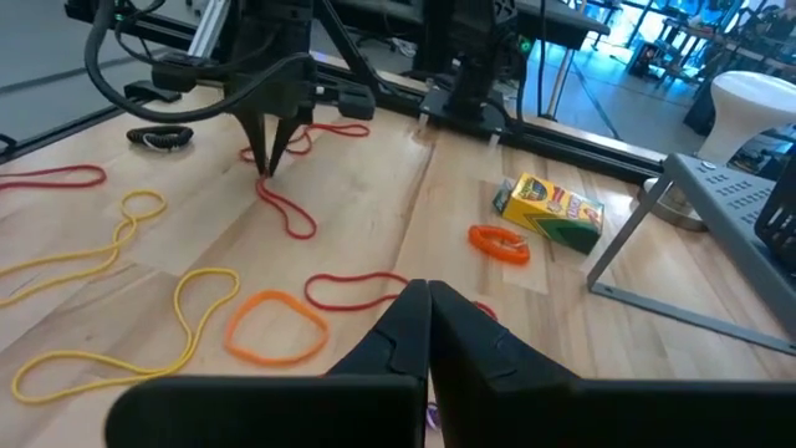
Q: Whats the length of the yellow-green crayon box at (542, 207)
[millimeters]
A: ~111 millimeters
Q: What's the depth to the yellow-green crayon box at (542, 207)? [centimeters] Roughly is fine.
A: ~42 centimeters
